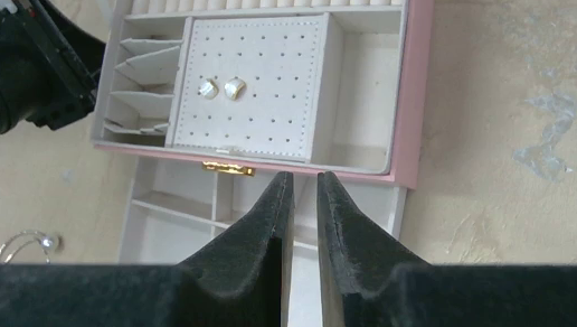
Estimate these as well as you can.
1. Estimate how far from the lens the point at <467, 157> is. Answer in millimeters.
Estimated at 332 mm.
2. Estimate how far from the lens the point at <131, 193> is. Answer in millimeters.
Estimated at 404 mm.
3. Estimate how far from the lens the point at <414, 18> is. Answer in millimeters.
Estimated at 280 mm.
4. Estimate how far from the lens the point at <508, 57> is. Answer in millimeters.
Estimated at 327 mm.
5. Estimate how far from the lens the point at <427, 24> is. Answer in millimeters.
Estimated at 339 mm.
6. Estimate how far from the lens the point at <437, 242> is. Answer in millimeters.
Estimated at 334 mm.
